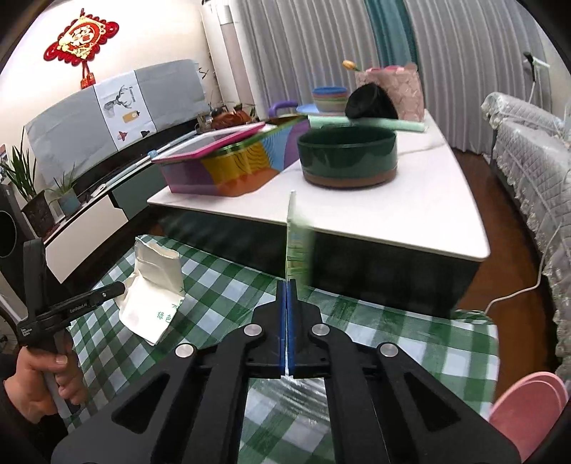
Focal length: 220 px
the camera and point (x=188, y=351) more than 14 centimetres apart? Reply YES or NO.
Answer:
NO
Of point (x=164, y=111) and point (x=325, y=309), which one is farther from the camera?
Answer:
point (x=164, y=111)
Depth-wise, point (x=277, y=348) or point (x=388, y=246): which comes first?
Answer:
point (x=277, y=348)
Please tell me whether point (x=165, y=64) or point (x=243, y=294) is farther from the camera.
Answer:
point (x=165, y=64)
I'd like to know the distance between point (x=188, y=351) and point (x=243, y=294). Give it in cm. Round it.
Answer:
23 centimetres
